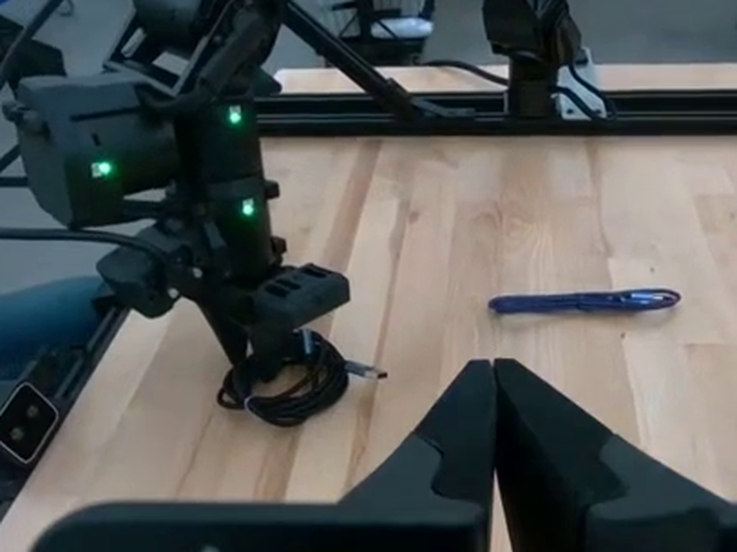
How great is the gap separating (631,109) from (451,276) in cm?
33.8

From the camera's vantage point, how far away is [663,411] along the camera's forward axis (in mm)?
385

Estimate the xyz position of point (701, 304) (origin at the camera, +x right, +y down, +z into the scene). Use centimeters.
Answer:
(27.0, 2.3, 44.7)

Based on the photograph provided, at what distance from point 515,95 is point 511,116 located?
0.024 metres

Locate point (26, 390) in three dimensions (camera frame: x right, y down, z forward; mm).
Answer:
(-230, 77, 420)

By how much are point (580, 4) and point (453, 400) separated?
3559mm

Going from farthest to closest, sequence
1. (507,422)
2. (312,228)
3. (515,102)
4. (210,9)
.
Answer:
(515,102), (312,228), (210,9), (507,422)

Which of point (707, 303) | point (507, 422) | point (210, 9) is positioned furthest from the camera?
point (707, 303)

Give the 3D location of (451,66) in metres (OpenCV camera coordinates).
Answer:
(0.116, -0.288, 0.798)

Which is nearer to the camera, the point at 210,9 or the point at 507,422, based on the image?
the point at 507,422

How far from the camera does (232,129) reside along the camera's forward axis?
0.353 m

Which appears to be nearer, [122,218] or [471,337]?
[122,218]

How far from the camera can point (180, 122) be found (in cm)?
34.5

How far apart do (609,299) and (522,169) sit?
21.3 centimetres

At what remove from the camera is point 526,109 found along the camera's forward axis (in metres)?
0.649

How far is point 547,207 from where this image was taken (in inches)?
22.12

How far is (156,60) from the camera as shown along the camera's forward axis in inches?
13.70

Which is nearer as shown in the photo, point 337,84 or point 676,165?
point 676,165

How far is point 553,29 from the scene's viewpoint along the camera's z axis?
0.581 m

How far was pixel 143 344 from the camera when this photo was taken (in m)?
0.499

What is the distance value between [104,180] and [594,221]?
1.356 ft

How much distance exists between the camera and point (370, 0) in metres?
2.633

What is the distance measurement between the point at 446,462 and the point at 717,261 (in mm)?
510
